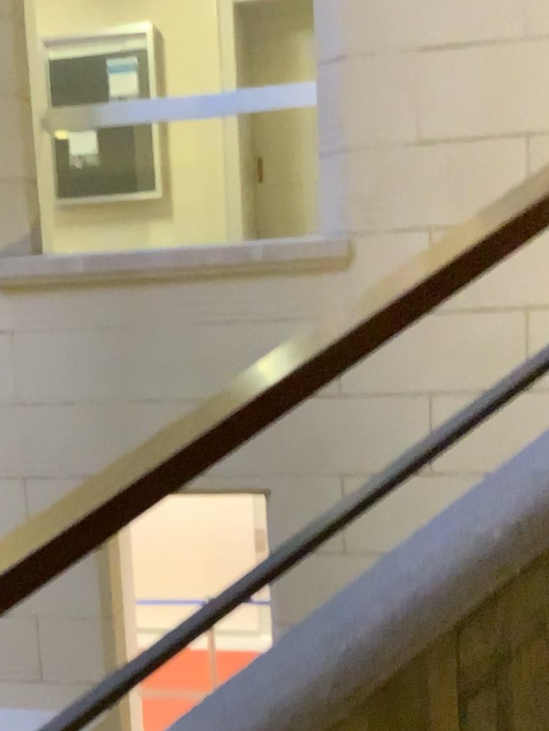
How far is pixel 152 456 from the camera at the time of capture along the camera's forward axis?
1.41 metres

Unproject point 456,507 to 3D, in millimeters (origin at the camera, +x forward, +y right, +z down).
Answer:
(1791, 293, 230)

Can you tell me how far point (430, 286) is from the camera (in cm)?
160

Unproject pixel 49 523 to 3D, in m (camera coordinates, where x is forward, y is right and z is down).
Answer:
(1.35, -0.28, 0.20)

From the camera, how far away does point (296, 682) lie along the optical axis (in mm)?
1524

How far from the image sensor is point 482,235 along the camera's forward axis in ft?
5.42

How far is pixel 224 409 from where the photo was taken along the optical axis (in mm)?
1459

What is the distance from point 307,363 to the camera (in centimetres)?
149

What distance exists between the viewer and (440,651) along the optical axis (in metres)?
1.56

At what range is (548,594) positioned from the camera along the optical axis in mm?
1657

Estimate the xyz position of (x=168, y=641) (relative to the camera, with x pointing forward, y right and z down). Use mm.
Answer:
(1417, -139, 361)

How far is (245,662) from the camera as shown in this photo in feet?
5.53
